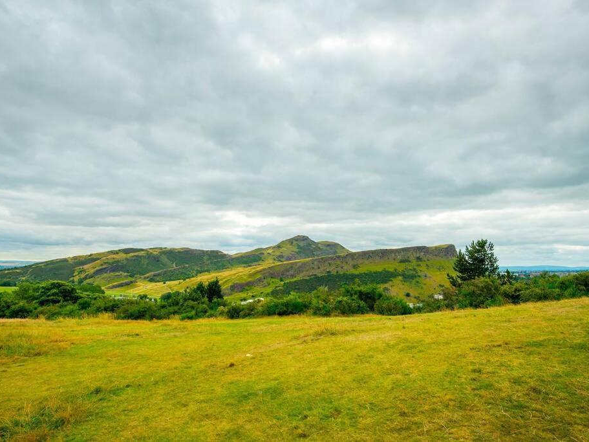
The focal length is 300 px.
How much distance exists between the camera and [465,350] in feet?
37.6

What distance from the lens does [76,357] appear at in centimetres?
1727

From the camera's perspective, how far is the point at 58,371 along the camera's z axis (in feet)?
47.8

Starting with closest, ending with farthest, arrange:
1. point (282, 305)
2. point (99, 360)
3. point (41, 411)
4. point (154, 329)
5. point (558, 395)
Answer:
point (558, 395), point (41, 411), point (99, 360), point (154, 329), point (282, 305)

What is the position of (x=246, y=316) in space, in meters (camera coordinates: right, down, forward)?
(-5.83, 11.92, 37.55)

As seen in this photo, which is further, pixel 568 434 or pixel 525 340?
pixel 525 340

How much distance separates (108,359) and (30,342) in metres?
7.18

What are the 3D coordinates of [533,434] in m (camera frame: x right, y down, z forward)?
(4.83, 4.32, 5.94)

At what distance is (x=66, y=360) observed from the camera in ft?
54.8

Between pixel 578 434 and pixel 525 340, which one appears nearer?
pixel 578 434

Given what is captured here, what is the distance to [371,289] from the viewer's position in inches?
1744

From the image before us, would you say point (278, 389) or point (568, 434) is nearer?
point (568, 434)

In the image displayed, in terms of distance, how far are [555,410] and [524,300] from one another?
105ft

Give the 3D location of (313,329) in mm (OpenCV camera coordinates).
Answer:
(1353, 7407, 20552)

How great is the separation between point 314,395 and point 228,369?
5298 mm

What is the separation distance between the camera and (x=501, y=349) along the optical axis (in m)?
10.9

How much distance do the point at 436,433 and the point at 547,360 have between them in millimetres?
5548

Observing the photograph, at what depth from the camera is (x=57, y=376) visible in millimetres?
13771

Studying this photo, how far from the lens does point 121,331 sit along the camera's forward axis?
2651 cm

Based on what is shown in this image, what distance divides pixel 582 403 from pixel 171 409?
10945mm

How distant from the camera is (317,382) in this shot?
10516 millimetres

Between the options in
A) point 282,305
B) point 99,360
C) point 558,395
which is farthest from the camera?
point 282,305

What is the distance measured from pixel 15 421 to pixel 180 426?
490cm
